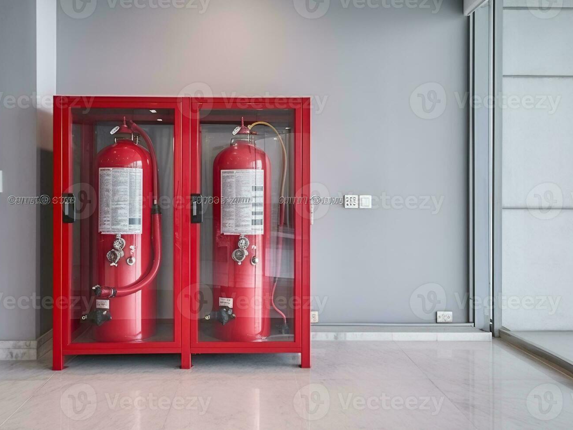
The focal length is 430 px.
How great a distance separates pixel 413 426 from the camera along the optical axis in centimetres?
210

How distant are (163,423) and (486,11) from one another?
3.77 meters

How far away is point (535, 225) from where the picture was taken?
352cm

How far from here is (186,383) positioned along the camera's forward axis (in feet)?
8.57

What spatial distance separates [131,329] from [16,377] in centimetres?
72

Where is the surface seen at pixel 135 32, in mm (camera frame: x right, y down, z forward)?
(-1204, -1453, 3457)

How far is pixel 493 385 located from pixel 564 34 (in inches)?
111

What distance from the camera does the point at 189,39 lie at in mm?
3476

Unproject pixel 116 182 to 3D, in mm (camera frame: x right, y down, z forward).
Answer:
(-1090, -209, 2783)

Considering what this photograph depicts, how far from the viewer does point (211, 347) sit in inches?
112

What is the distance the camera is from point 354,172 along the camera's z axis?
3.52 metres

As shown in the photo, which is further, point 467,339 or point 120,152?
point 467,339

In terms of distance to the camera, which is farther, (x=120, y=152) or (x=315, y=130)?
(x=315, y=130)

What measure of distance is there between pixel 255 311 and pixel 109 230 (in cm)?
108

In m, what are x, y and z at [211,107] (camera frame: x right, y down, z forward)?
(-0.49, -0.70, 2.83)

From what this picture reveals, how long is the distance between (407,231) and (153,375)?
218cm

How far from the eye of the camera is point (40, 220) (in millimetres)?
3070

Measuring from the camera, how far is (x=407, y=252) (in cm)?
355

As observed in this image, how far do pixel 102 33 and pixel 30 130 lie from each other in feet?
3.30

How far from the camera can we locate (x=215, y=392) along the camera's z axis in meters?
2.49

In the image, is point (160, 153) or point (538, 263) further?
point (538, 263)
